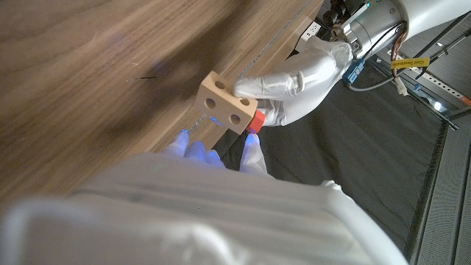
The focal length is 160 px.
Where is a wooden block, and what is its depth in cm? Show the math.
Position in the image: (215, 93)
Edge pixels: (200, 86), (250, 119)
Size in pixels = √((250 − 200)² + (119 − 86)²) = 60 px
Real size ≈ 6.3 cm
Depth = focal length × real size ÷ size in pixels = 160 × 6.3 ÷ 60 = 16.8 cm
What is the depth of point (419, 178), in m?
0.73
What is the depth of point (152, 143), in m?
0.29
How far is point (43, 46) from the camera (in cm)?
11.5
